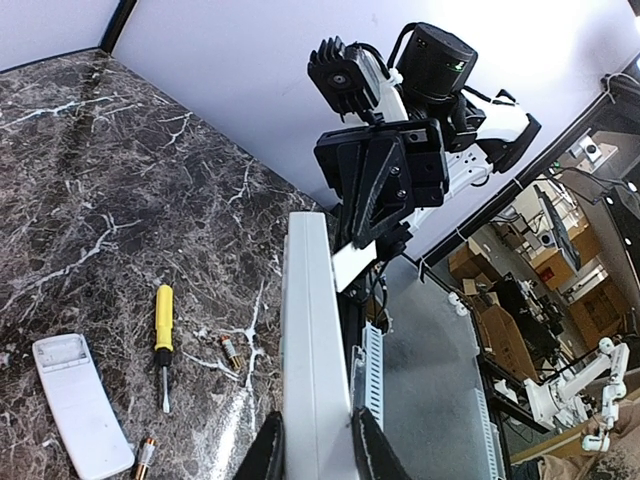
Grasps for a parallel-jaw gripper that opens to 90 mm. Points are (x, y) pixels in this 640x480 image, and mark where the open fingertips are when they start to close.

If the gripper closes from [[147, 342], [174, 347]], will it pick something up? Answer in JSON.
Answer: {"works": true}

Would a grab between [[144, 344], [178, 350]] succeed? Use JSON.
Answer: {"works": true}

